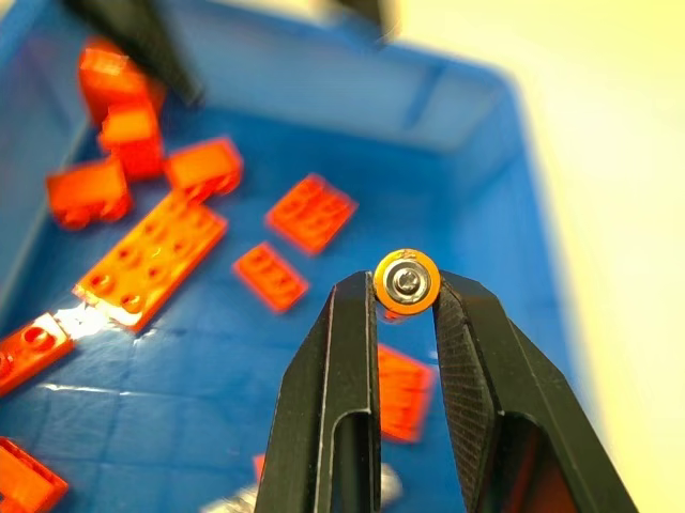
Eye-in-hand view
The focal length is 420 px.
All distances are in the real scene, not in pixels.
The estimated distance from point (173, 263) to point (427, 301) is 13.8 centimeters.
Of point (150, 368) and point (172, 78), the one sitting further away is point (150, 368).
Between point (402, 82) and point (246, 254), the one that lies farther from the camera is point (402, 82).
